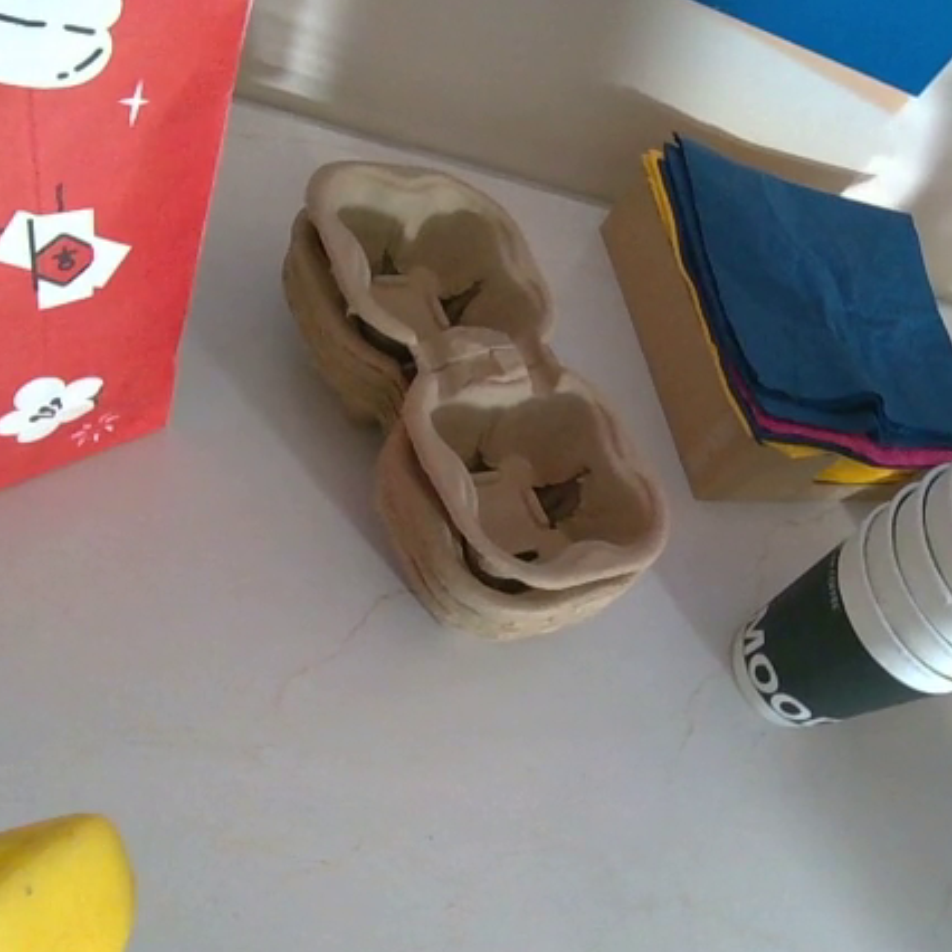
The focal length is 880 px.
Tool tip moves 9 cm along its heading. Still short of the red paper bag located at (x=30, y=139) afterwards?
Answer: Yep
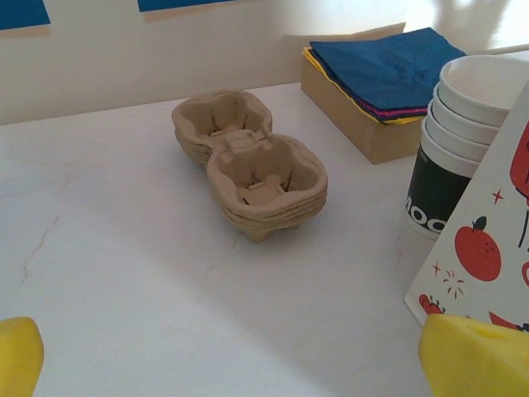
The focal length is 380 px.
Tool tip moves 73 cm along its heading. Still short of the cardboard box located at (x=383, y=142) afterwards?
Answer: Nope
